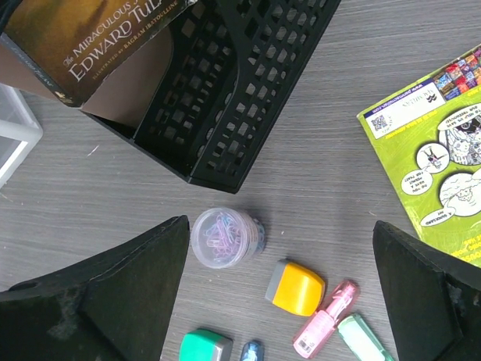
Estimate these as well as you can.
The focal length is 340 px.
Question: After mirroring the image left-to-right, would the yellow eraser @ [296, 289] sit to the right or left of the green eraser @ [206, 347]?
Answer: left

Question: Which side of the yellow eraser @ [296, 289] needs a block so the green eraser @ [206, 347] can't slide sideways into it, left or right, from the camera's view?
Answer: left

